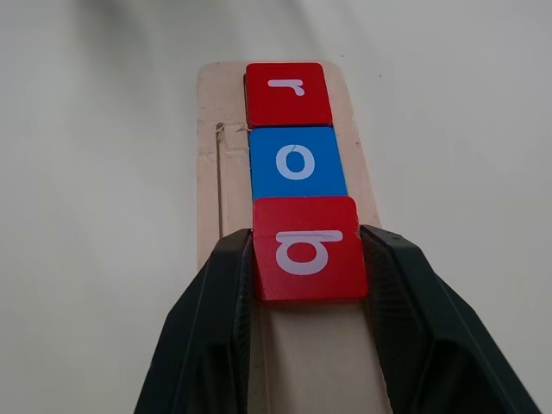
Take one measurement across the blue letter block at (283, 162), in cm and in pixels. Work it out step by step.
True span ~ 3.0 cm
Endpoints: (251, 164), (340, 159)
Apparent span = sqrt((340 - 251)**2 + (164 - 159)**2) = 89 px
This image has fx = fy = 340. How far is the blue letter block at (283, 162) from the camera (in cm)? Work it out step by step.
Distance = focal length * true span / apparent span = 340 * 3.0 / 89 = 11.5 cm
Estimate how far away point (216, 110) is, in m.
0.14
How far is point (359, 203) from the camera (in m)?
0.13
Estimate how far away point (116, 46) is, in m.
0.17
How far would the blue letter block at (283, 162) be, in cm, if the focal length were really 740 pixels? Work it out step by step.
Distance = focal length * true span / apparent span = 740 * 3.0 / 89 = 24.9 cm
